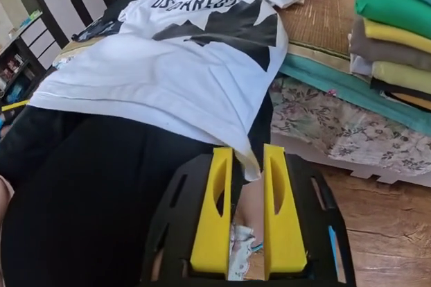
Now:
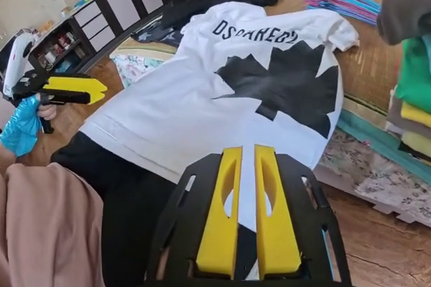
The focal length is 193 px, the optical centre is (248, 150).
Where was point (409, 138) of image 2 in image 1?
[380, 69]
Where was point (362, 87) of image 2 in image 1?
[317, 37]
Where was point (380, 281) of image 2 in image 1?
[375, 248]
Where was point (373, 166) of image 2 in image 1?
[345, 121]
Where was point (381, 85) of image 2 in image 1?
[337, 34]
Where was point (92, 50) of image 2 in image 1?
[41, 69]
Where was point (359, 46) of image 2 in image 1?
[304, 3]
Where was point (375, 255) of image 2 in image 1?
[364, 223]
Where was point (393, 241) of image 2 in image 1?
[379, 205]
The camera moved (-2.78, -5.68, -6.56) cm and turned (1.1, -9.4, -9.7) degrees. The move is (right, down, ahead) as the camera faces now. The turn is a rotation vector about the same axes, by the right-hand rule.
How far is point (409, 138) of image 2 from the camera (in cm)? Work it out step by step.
Match in image 1: (380, 69)
Lens distortion: too large to triangulate
Depth by eye ≈ 26.4 cm
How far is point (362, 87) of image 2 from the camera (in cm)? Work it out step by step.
Match in image 1: (317, 37)
Lens distortion: too large to triangulate
Depth by eye ≈ 39.4 cm
